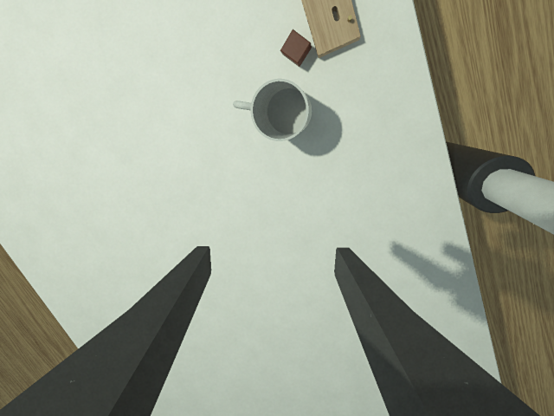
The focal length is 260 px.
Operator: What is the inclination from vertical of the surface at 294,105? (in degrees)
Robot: 90
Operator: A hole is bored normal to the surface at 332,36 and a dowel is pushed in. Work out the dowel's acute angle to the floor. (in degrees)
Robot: 90
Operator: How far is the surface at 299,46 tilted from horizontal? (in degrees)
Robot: 0
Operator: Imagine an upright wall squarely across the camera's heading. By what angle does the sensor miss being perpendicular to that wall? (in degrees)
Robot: 21
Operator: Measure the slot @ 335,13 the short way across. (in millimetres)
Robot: 8
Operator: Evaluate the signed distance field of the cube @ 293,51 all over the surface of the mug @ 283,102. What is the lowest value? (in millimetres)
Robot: 29
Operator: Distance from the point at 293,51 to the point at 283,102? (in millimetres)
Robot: 74
